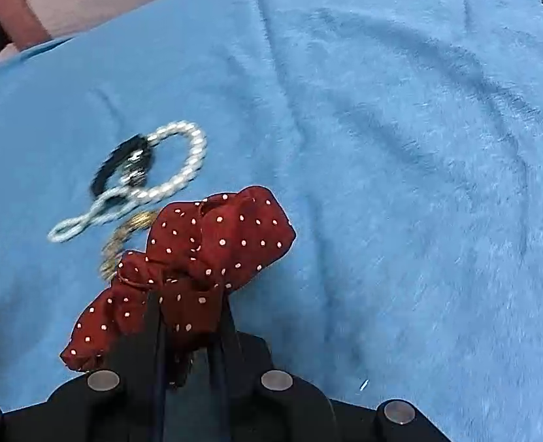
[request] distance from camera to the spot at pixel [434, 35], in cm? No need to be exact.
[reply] 27
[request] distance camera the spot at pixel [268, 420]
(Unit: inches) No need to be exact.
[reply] 3
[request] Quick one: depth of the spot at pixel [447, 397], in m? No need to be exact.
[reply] 0.15
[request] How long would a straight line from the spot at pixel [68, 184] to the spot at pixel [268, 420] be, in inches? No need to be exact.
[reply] 11
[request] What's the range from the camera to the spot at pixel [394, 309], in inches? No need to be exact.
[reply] 7
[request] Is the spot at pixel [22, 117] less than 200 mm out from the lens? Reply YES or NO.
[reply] NO.
